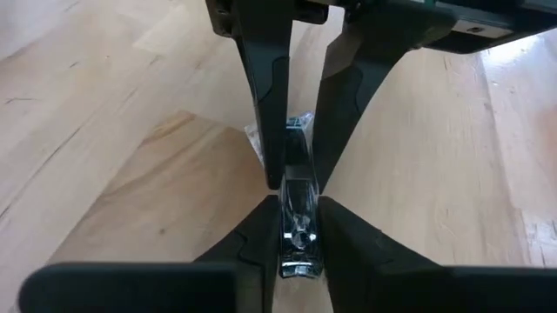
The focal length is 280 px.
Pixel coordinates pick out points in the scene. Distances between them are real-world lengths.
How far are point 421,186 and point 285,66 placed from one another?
0.095 m

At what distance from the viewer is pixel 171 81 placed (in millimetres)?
157

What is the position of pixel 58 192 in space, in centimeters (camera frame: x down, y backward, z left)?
(1.3, -11.2, 8.6)

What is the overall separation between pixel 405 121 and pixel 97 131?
165mm

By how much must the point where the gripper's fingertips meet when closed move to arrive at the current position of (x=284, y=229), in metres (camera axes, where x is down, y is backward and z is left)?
(0.004, 0.017, 0.008)

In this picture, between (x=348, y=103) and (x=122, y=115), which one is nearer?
(x=348, y=103)

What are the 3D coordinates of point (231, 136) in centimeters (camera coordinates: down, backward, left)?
(-1.1, -14.1, 2.2)

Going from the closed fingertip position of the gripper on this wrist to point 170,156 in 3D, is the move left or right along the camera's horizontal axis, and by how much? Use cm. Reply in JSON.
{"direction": "left", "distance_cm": 5.9}

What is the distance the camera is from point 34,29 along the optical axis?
0.162m

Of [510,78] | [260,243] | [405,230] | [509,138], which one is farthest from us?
[510,78]

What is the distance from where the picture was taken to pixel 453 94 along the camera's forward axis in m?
0.193

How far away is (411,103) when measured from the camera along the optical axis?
0.590 ft

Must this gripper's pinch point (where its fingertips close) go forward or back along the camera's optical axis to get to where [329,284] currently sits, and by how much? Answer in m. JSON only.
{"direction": "back", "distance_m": 0.019}

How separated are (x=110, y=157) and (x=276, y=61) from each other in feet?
0.276

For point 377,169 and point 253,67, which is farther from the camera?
point 377,169

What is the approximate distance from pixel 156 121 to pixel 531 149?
219mm

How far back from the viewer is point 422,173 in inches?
5.83

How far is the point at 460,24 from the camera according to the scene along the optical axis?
0.333 ft

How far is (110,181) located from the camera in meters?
0.118

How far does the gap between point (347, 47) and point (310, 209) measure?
65 mm

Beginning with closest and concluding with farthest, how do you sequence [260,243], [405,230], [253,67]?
[260,243]
[253,67]
[405,230]

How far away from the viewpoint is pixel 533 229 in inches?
5.49

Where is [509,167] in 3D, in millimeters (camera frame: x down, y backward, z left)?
(5, -161, -134)

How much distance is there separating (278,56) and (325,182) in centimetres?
5.1

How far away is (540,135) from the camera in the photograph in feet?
0.599

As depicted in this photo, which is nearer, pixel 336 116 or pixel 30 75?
pixel 336 116

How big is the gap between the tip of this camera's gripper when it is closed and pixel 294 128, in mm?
35
